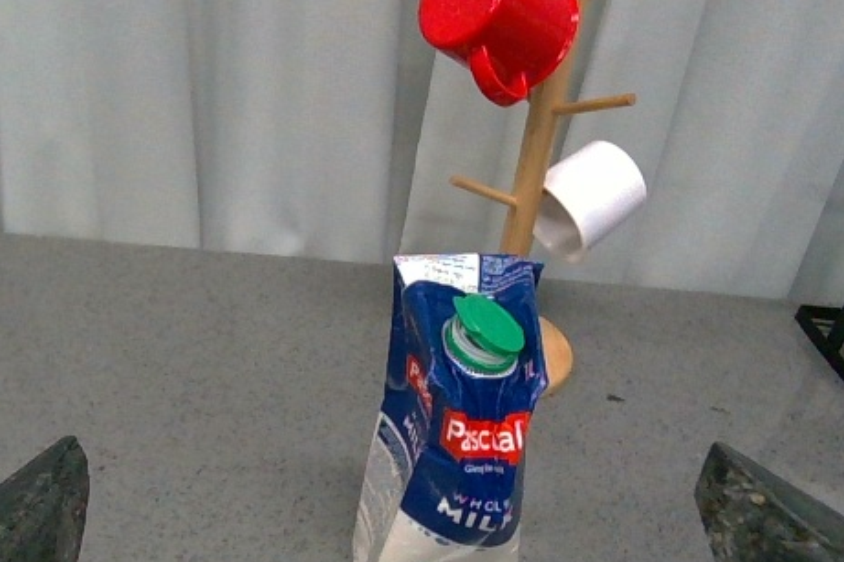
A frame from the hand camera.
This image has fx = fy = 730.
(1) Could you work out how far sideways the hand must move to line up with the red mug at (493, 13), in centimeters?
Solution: 8.7 right
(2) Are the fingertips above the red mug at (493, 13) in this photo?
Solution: no
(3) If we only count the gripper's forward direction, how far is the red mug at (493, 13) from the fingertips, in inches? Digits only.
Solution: 13.9
